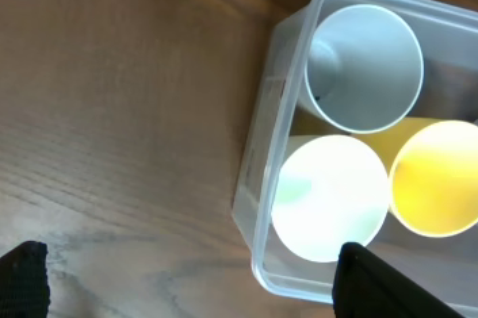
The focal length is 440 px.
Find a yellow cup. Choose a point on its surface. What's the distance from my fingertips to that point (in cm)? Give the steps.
Where the fingertips would meet: at (183, 265), depth ≈ 9.5 cm
Yellow cup: at (439, 154), depth ≈ 28.6 cm
Forward = object depth − fingertip depth = 28.6 − 9.5 = 19.1 cm
Right of the fingertips ≈ 16.5 cm
Down from the fingertips ≈ -0.4 cm
Total distance = √(forward² + right² + down²) = √(19.1² + 16.5² + (-0.4)²) = 25.2 cm
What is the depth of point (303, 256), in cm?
26.0
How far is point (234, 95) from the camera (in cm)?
34.4
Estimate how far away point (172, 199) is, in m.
0.341
